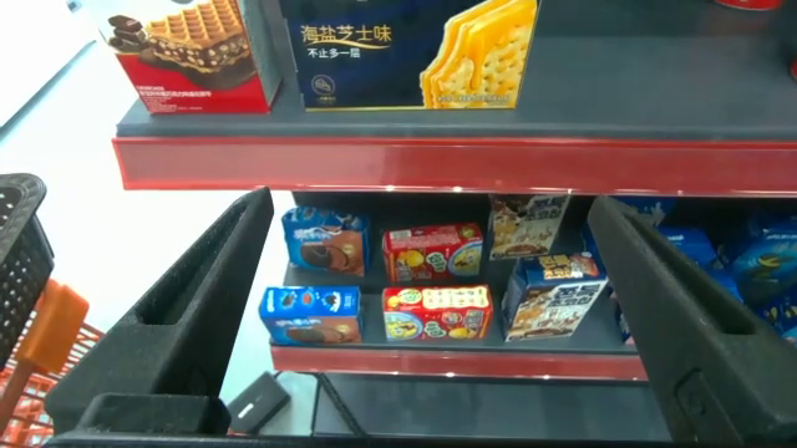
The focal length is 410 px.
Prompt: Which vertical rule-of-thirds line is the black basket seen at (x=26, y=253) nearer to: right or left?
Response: left

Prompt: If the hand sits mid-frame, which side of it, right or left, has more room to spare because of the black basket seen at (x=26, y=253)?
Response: right

